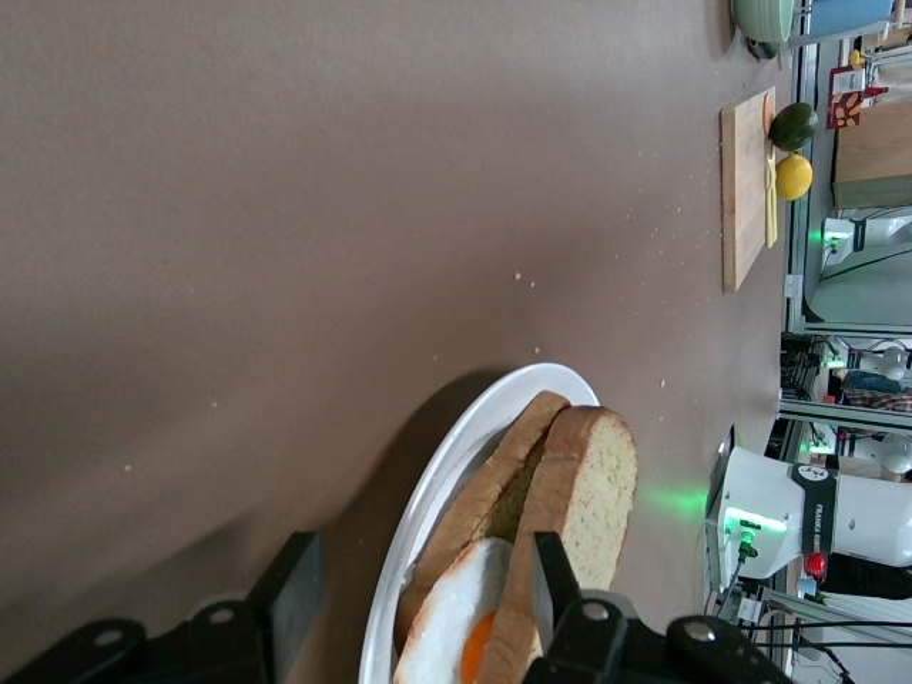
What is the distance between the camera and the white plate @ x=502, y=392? It's roughly 246 mm from the lens.
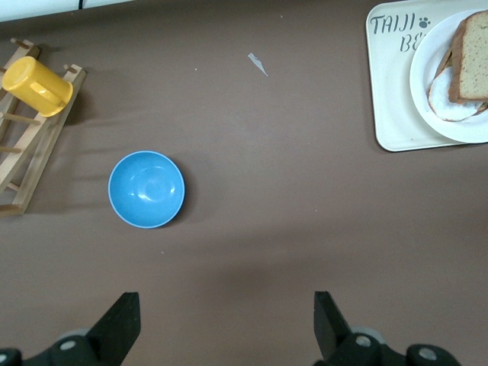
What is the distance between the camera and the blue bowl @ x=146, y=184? It's roughly 549 mm from the lens.
